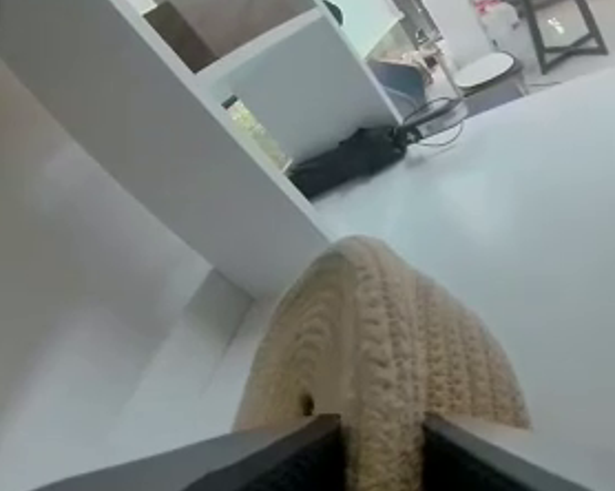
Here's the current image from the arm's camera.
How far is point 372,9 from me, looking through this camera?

about 219.2 cm

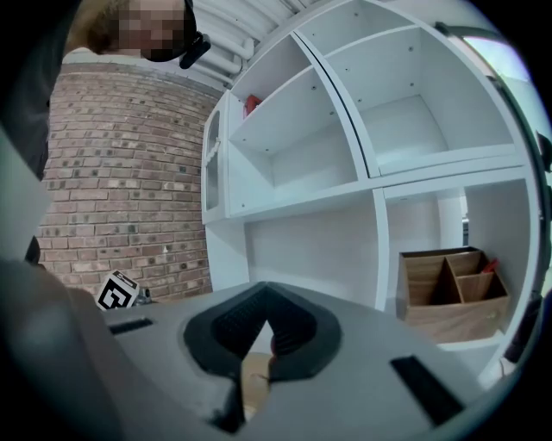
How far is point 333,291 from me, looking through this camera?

about 49.1 cm

